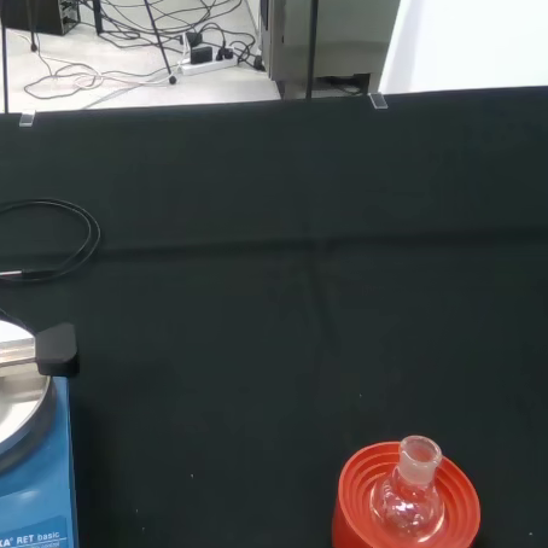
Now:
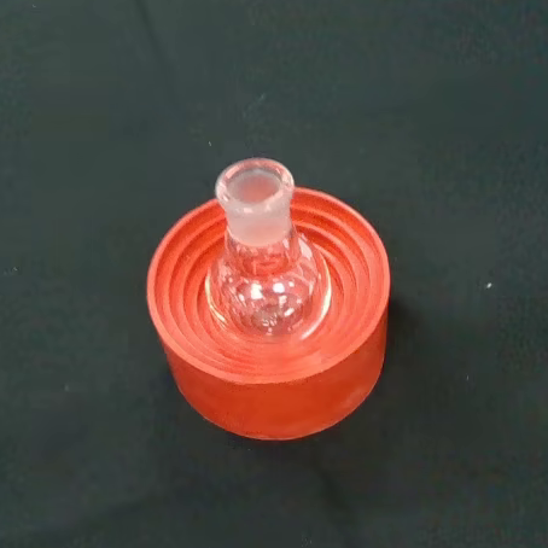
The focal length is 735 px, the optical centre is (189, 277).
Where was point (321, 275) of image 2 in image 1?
[439, 508]
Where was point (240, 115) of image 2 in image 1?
[380, 382]
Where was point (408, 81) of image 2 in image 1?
[491, 388]
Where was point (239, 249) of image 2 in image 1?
[399, 480]
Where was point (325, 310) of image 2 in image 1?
[437, 528]
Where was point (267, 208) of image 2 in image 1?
[425, 466]
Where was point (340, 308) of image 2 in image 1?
[447, 530]
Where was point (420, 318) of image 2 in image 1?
[486, 545]
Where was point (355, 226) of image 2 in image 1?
[460, 481]
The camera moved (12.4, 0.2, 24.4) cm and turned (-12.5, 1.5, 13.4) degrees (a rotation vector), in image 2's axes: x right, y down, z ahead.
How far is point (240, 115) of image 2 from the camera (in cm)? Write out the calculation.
In image 1: (380, 382)
Lens distortion: small
Corrected for the turn = (380, 382) rotated by (12.5, -1.5, -13.4) degrees = (360, 178)
Shift in x = 360 - 240 = 120 px
Pixels from centre = 360 - 189 = 171 px
Depth = (focal length · move right - pixels from centre · move ahead) / shift = (735 · 12.4 - 171 · 24.4) / 120 = (9114 - 4172.4) / 120 = 4941.6 / 120 = 41.2 cm
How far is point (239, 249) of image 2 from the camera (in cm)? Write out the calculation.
In image 1: (399, 480)
Lens distortion: small
Corrected for the turn = (399, 480) rotated by (12.5, -1.5, -13.4) degrees = (394, 266)
Shift in x = 394 - 239 = 155 px
Pixels from centre = 394 - 189 = 205 px
Depth = (focal length · move right - pixels from centre · move ahead) / shift = (735 · 12.4 - 205 · 24.4) / 155 = (9114 - 5002) / 155 = 4112 / 155 = 26.5 cm
